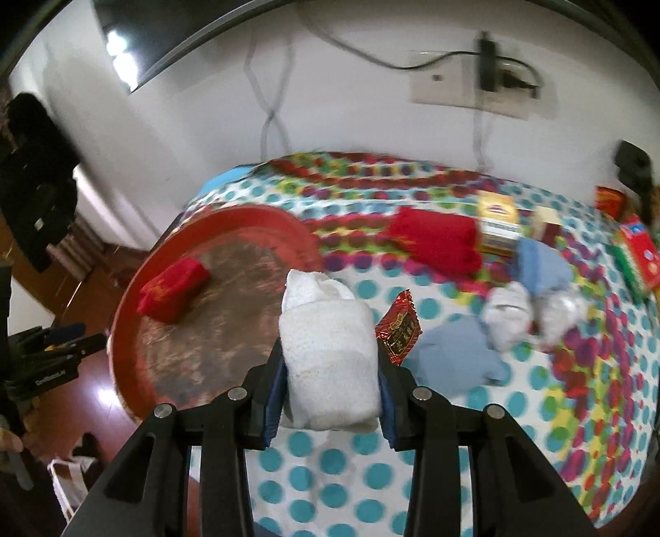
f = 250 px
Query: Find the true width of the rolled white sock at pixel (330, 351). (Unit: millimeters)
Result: Best guess: 39 mm.
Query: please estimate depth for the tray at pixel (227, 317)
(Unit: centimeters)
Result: 28.4 cm.
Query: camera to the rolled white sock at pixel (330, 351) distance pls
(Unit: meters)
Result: Roughly 0.098 m.
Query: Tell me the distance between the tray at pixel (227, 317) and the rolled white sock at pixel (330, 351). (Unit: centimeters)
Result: My estimate is 22.3 cm.
